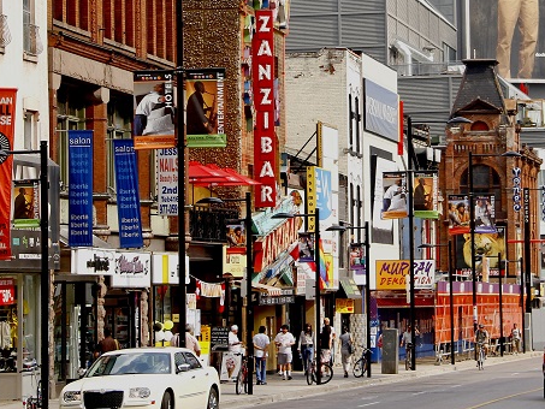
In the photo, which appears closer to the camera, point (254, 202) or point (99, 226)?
point (99, 226)

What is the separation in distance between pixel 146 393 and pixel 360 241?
45558 mm

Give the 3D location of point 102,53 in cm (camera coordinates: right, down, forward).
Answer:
(-451, -402, 4339)

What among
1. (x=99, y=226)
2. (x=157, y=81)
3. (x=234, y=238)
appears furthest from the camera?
(x=234, y=238)

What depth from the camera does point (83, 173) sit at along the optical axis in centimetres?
3832

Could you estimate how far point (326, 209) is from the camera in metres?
65.3

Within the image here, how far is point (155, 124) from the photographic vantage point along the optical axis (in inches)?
1438

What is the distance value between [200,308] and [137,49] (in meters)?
9.68

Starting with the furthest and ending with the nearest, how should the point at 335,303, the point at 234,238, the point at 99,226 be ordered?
the point at 335,303 > the point at 234,238 > the point at 99,226

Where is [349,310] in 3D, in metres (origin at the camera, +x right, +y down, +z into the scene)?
(3.17, 4.38, 67.23)

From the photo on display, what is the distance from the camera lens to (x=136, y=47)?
46242 mm

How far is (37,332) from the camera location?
39.7 metres

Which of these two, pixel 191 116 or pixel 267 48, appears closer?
pixel 191 116

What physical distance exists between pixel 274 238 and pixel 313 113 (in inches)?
673

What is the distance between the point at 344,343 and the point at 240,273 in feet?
19.0

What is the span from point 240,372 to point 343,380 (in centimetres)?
1031

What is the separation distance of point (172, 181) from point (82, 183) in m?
6.36

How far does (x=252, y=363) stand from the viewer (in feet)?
141

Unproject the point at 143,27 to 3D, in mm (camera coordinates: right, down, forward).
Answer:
(-3694, -5093, 46839)

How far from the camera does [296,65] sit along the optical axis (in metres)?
71.9

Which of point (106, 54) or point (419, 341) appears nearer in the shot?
point (106, 54)

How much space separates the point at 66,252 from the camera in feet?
129

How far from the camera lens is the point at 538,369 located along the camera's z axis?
6272 centimetres
